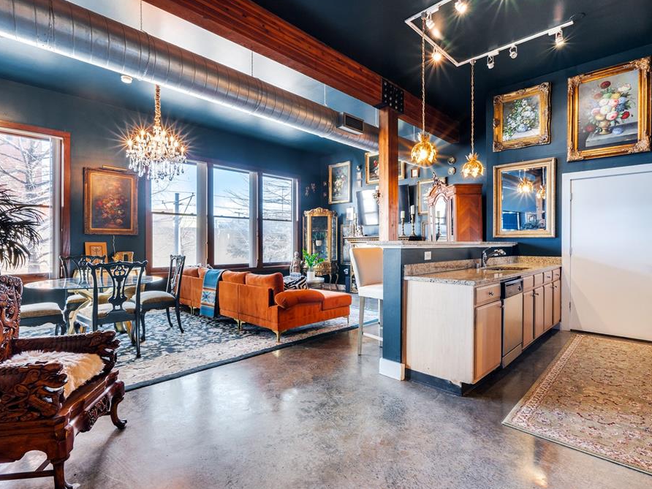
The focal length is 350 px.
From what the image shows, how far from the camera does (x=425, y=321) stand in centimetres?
308

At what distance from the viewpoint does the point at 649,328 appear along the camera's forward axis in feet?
14.4

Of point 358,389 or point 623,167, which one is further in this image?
point 623,167

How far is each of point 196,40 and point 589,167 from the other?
533cm

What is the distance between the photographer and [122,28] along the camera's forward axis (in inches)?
123

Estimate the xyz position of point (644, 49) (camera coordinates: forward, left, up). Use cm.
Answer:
(436, -399, 244)

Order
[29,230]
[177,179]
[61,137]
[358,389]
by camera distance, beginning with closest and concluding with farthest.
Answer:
[29,230], [358,389], [61,137], [177,179]

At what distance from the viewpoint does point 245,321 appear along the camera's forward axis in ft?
16.0

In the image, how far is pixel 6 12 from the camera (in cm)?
259

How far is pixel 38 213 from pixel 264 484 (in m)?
2.24

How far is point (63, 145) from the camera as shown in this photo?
573 centimetres

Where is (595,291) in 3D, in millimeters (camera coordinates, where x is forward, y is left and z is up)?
(4761, -3676, -639)

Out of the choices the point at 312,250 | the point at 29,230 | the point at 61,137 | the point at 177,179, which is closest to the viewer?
the point at 29,230

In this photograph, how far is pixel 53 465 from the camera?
1630 mm

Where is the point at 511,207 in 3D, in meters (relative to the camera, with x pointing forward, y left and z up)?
(5.39, -2.87, 0.58)

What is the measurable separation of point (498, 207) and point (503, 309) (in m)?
2.80

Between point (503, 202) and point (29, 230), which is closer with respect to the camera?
point (29, 230)

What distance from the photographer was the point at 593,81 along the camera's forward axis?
15.4 feet

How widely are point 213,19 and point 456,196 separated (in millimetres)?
4637

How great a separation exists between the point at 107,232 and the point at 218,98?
372cm

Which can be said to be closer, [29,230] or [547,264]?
[29,230]

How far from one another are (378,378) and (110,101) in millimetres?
6408

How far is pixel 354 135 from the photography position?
580cm
